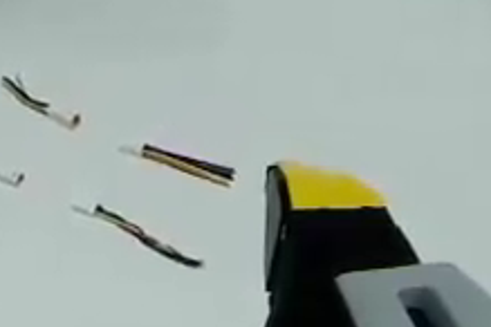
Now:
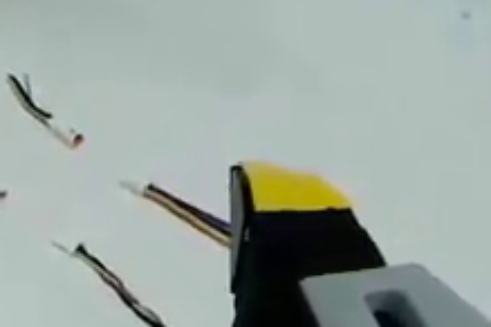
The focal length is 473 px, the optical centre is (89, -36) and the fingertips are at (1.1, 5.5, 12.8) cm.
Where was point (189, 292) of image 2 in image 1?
[199, 226]
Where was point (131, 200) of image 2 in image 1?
[133, 161]
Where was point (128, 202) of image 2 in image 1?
[131, 164]
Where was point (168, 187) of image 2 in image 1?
[161, 146]
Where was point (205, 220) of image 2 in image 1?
[201, 167]
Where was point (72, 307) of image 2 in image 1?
[94, 256]
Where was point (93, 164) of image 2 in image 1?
[93, 138]
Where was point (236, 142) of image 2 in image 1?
[221, 104]
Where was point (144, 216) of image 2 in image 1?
[147, 172]
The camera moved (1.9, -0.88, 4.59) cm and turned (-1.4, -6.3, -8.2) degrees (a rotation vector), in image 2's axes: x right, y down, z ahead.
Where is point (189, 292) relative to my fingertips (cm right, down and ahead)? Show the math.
Same point in image 1: (199, 226)
Lens distortion: too large to triangulate
Estimated depth ~ 20.3 cm
Right of the camera ~ 5.3 cm
Down from the camera ~ 17.4 cm
From the fingertips = (right, down, depth) - fingertips = (5.3, 17.4, 20.3) - (1.1, 5.5, 12.8) = (4.2, 11.9, 7.5) cm
Between the fingers? no
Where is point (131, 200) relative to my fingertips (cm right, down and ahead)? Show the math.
Same point in image 1: (133, 161)
Lens distortion: too large to triangulate
Estimated depth ~ 26.4 cm
Right of the camera ~ 2.5 cm
Down from the camera ~ 14.5 cm
From the fingertips = (right, down, depth) - fingertips = (2.5, 14.5, 26.4) - (1.1, 5.5, 12.8) = (1.4, 9.0, 13.6) cm
Between the fingers? no
